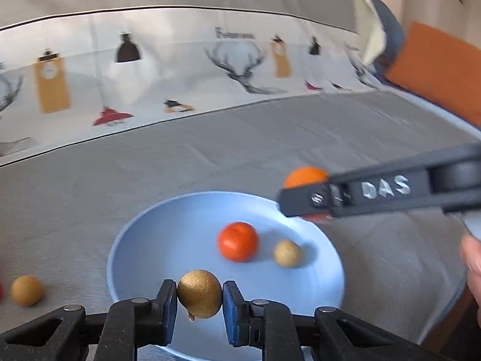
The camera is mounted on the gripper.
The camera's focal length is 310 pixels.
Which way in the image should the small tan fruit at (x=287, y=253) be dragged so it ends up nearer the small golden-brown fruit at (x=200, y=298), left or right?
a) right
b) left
b) left
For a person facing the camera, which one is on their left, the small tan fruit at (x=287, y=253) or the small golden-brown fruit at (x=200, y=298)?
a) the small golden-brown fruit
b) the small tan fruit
b) the small tan fruit
